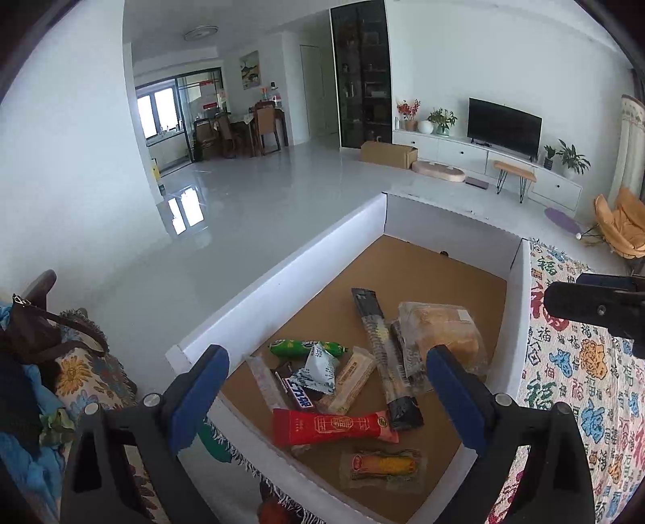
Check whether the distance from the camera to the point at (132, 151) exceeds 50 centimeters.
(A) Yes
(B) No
(A)
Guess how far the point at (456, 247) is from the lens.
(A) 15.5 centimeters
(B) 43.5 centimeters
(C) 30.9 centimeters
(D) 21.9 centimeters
(B)
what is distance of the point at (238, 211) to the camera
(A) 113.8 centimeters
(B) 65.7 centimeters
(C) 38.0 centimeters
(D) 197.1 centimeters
(D)
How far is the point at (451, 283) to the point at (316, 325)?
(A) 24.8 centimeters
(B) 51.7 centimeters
(A)
